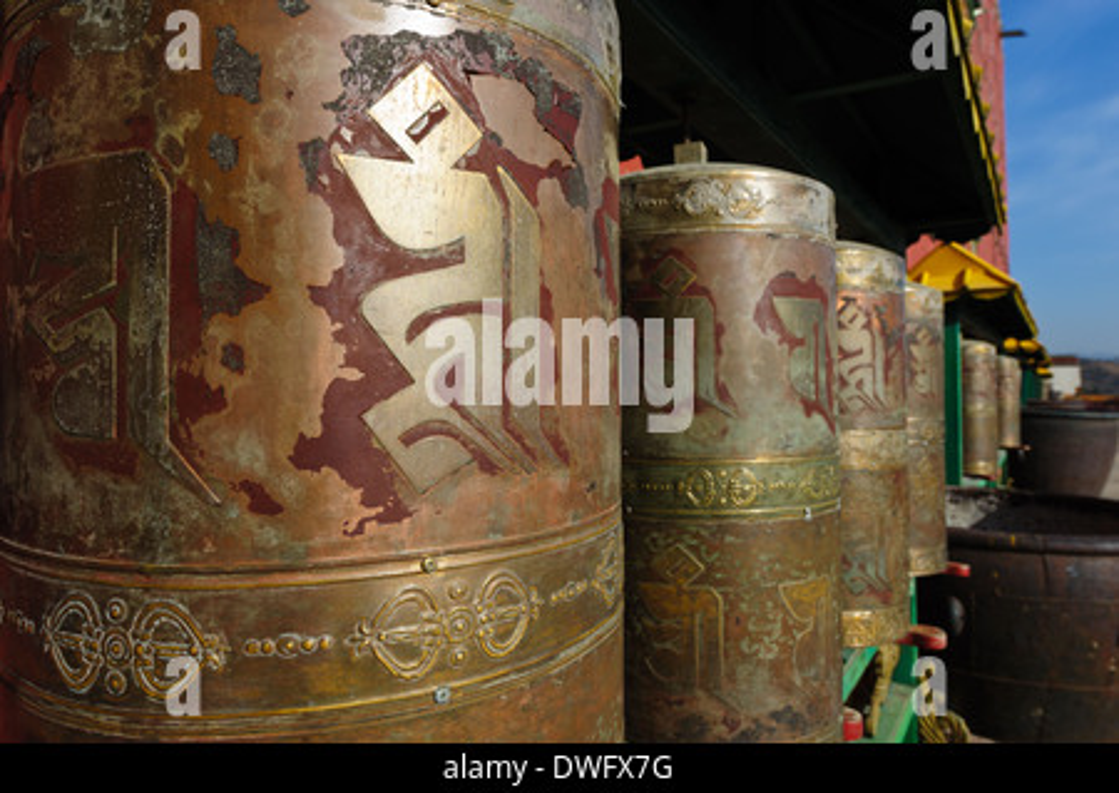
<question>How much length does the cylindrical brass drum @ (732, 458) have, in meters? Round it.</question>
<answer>0.70 meters</answer>
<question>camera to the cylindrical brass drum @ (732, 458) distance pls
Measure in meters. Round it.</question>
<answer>1.20 meters</answer>
